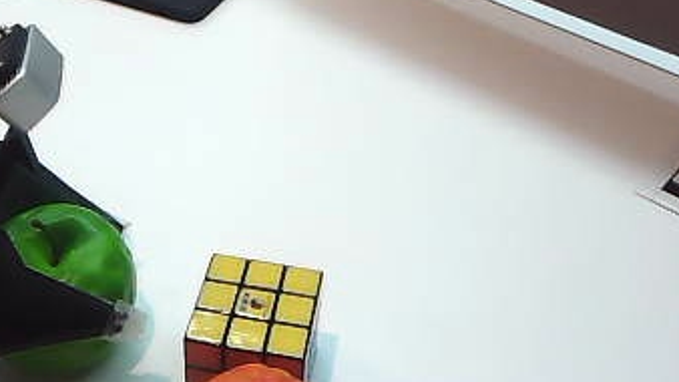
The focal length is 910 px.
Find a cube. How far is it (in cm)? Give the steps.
Location: (254, 314)
Edge pixels: (189, 321), (314, 337)
Size in the image = √((314 - 189)² + (337 - 321)²) = 126 px
Actual size ≈ 5.9 cm
Depth = focal length × actual size / size in the image = 910 × 5.9 / 126 = 42.6 cm
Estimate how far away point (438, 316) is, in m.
0.508
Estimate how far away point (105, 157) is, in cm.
61.4
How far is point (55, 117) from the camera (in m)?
0.650
